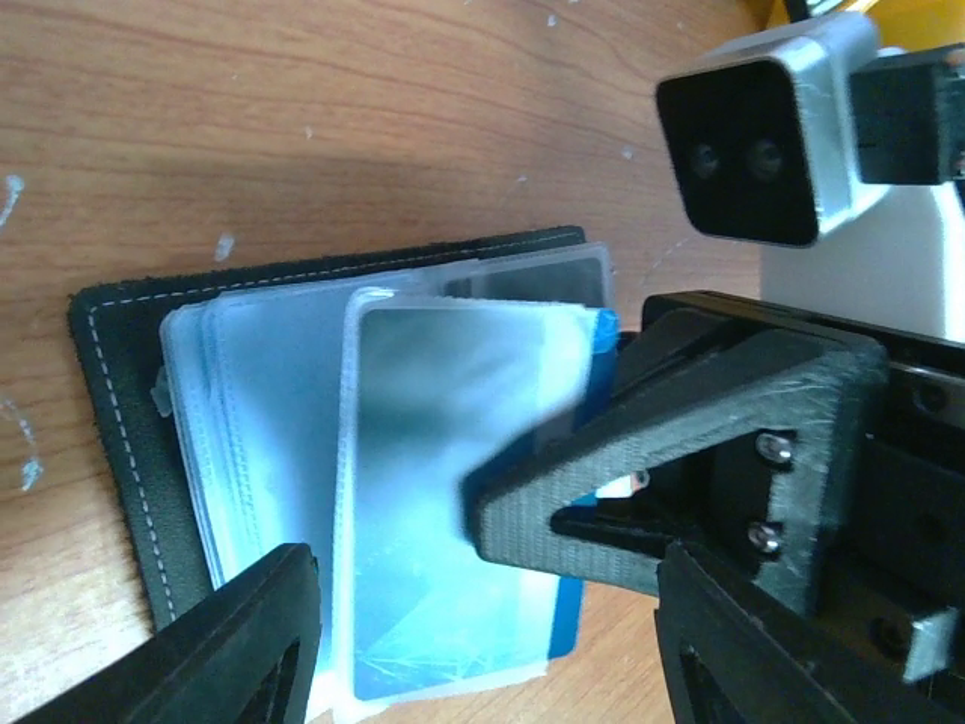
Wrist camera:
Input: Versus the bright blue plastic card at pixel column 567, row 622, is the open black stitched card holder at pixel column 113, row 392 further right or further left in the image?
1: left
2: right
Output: 1
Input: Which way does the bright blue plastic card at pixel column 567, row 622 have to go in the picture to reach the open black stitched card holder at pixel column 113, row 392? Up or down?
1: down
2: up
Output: 2
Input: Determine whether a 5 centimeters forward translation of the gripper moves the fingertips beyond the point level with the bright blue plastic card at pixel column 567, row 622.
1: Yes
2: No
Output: 1
